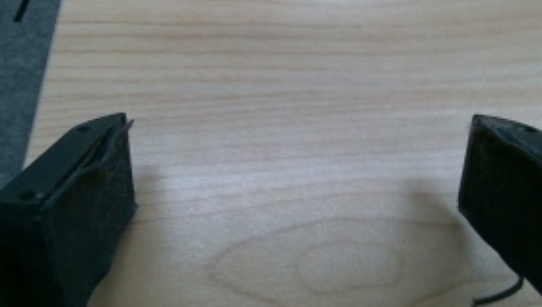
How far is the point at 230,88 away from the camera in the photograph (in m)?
0.14

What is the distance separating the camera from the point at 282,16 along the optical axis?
0.499ft

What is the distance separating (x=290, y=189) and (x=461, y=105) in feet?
0.21

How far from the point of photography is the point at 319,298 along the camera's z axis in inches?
4.65

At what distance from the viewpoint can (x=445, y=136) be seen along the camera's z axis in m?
0.14

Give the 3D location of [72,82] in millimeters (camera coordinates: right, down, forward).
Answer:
(-67, -24, 139)

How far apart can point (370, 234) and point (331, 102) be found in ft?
0.14

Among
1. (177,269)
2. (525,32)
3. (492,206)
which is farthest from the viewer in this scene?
(525,32)

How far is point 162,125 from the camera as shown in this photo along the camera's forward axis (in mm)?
134

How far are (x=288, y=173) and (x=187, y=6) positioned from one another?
0.07m

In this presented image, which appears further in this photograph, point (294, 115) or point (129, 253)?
point (294, 115)

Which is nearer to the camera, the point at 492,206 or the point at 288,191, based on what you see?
the point at 492,206

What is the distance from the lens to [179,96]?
0.453 feet

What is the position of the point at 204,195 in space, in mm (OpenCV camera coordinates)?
(-20, 12, 127)

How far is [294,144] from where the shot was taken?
0.440ft

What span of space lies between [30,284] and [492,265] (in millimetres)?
99

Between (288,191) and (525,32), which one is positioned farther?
(525,32)

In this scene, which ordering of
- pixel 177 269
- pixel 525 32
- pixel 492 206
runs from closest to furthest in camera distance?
pixel 492 206
pixel 177 269
pixel 525 32

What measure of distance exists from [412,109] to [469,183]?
1.87 inches

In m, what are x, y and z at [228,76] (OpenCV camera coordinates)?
(-0.015, -0.026, 0.142)

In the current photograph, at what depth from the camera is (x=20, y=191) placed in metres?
0.07

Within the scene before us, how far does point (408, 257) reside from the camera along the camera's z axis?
0.12m

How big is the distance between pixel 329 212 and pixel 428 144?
4.0 cm
